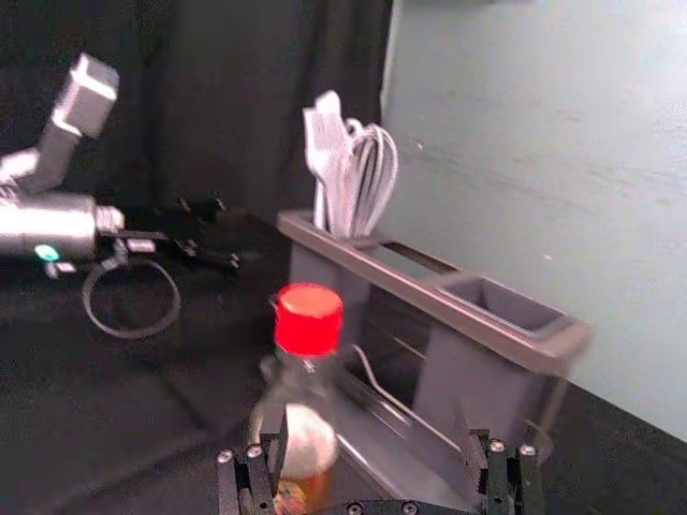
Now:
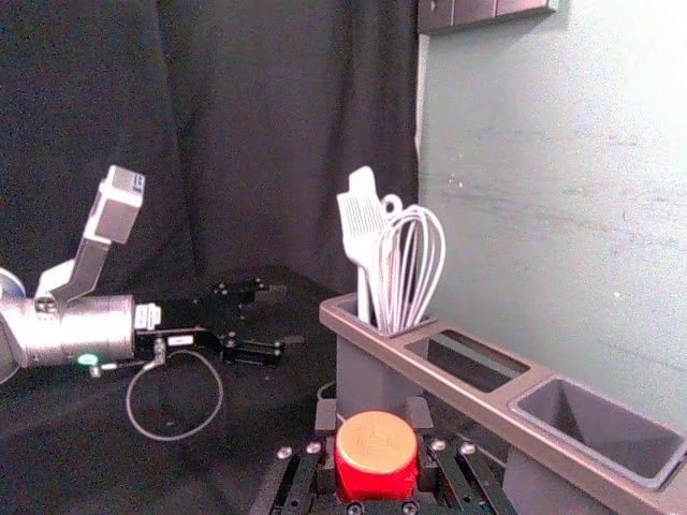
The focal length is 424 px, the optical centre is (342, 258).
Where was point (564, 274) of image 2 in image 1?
[504, 236]
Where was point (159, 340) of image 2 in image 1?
[120, 242]
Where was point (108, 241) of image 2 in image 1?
[77, 132]
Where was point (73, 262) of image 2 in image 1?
[38, 150]
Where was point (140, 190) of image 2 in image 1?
[113, 85]
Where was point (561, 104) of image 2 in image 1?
[519, 76]
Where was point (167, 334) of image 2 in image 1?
[129, 236]
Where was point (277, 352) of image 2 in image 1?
[234, 263]
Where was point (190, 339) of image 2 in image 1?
[151, 244]
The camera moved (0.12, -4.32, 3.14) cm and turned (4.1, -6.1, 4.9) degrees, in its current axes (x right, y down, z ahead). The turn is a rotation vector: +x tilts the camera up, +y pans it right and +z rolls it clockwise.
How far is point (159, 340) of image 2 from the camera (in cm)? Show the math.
Same point in image 1: (120, 242)
Lens distortion: small
Without the rotation = (120, 242) rotated by (-4.1, 6.1, -4.9) degrees = (175, 289)
Parallax in y = 289 - 340 = -51 px
Pixels from centre = 289 - 258 = 31 px
Depth = (focal length · move down - pixels from centre · move ahead) / parallax = (424 · (-4.32) - 31 · 3.14) / (-51) = (-1831.68 - 97.34) / (-51) = -1929.02 / (-51) = 37.8 cm
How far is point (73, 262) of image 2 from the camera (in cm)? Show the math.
Same point in image 1: (38, 150)
Lens distortion: small
Without the rotation = (38, 150) rotated by (-4.1, 6.1, -4.9) degrees = (99, 210)
Parallax in y = 210 - 262 = -52 px
Pixels from centre = 210 - 258 = -48 px
Depth = (focal length · move down - pixels from centre · move ahead) / parallax = (424 · (-4.32) - (-48) · 3.14) / (-52) = (-1831.68 - (-150.72)) / (-52) = -1680.96 / (-52) = 32.3 cm
